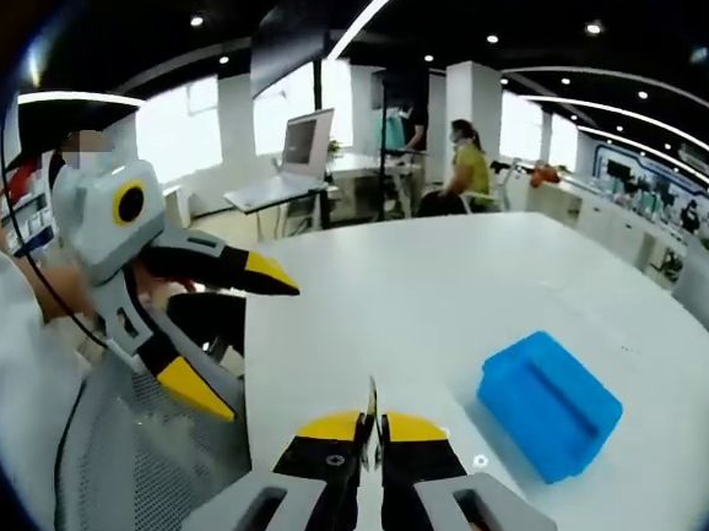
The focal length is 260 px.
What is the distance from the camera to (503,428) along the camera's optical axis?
0.688 feet

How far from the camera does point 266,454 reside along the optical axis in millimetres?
207

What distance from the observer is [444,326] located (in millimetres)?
371

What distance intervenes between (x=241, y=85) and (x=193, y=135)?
111.6 cm

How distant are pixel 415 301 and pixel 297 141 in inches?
28.11

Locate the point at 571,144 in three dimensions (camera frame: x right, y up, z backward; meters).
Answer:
(4.933, 3.011, -3.963)

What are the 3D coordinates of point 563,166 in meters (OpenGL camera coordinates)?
(3.899, 2.015, -3.473)

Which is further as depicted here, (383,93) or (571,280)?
(383,93)

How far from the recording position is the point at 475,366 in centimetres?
29.7

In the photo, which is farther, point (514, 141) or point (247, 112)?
point (514, 141)

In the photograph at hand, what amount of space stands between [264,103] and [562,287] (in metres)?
4.50

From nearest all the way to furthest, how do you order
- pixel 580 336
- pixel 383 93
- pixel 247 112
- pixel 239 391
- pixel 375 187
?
pixel 239 391
pixel 580 336
pixel 383 93
pixel 375 187
pixel 247 112

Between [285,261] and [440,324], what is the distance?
37.6 cm

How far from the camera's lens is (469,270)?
1.698 feet

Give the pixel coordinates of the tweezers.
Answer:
(369, 400)

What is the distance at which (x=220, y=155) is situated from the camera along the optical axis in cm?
360.1

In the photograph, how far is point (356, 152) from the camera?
422.7cm

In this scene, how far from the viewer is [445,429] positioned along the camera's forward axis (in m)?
0.22
